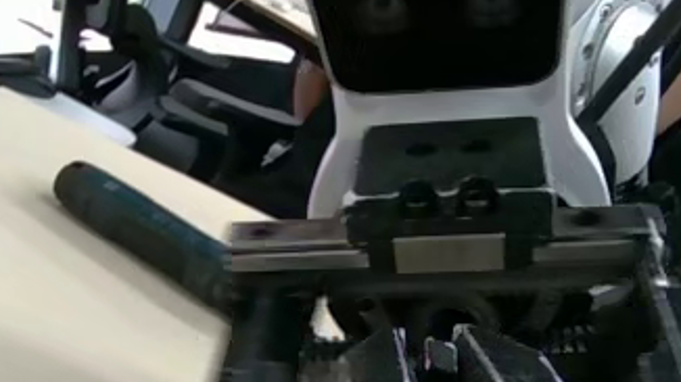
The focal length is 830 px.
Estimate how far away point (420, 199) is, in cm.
13.8
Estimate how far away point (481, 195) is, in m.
0.14
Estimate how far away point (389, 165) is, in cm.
14.4
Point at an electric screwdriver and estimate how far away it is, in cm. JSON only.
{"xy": [141, 230], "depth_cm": 53.5}
